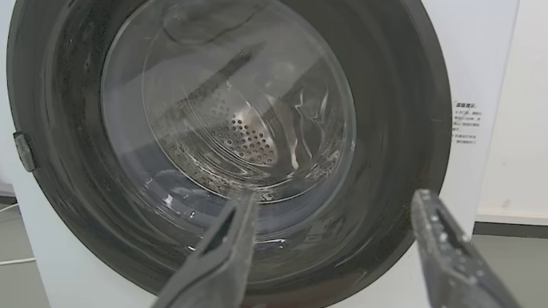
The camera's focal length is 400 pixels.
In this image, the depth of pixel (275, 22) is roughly 17.1 inches.
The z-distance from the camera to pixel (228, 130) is 20.7 inches.
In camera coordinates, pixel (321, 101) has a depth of 18.3 inches.
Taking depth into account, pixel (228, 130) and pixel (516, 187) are 34.6 inches apart.
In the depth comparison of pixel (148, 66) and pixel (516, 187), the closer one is pixel (148, 66).
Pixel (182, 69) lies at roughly 19.7 inches from the camera.
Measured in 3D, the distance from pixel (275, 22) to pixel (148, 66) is 6.6 inches.
